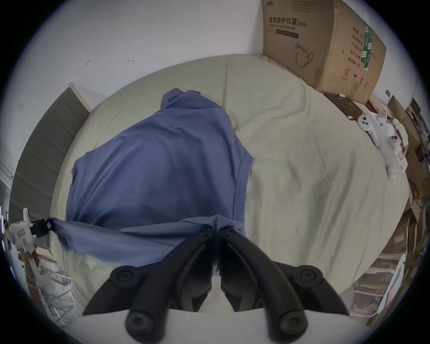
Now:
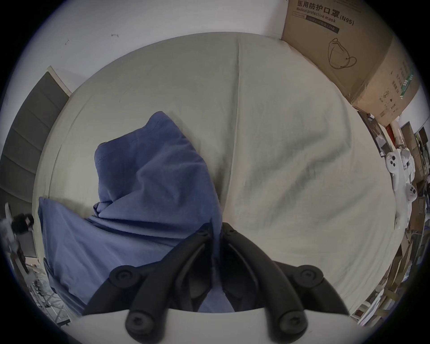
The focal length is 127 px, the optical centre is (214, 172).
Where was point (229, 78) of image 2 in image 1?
[221, 89]
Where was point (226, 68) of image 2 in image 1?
[219, 84]
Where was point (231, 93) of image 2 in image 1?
[222, 96]
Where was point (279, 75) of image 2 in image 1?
[253, 82]
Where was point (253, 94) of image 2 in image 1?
[234, 95]
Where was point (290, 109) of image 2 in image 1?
[257, 99]
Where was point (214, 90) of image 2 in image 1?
[213, 96]
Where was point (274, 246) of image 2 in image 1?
[252, 155]
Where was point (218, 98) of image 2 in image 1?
[215, 99]
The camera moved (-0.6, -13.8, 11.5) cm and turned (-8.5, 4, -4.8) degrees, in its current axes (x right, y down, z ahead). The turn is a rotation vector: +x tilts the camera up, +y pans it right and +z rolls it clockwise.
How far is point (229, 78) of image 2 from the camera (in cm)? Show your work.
In image 1: (221, 89)
Lens distortion: too large to triangulate
Depth: about 19.5 cm
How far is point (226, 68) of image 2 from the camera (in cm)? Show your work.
In image 1: (219, 84)
Lens distortion: too large to triangulate
Depth: about 21.0 cm
